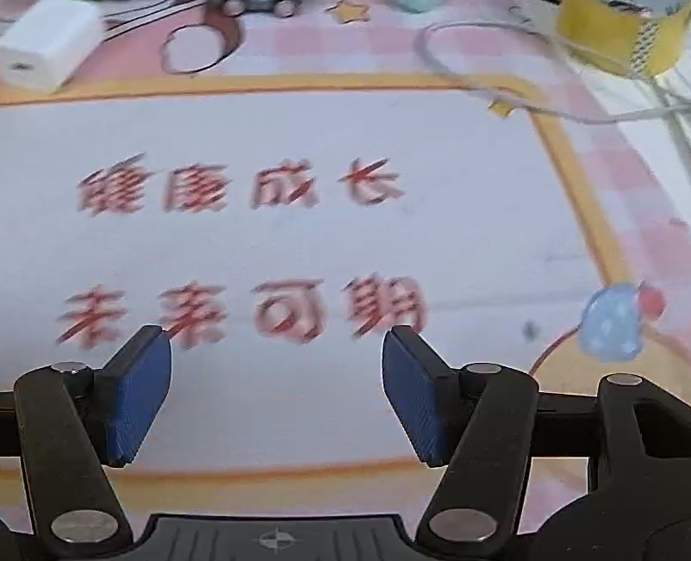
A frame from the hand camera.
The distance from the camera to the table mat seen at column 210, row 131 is 28.7 cm.
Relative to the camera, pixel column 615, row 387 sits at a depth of 9.1 cm.
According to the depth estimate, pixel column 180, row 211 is 25.9 cm from the camera.
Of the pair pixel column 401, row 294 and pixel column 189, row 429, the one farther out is pixel column 401, row 294.
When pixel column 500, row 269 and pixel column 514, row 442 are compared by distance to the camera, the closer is pixel column 514, row 442.
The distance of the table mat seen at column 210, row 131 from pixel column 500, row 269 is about 14.4 cm.
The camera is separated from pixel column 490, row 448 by 7.7 cm.
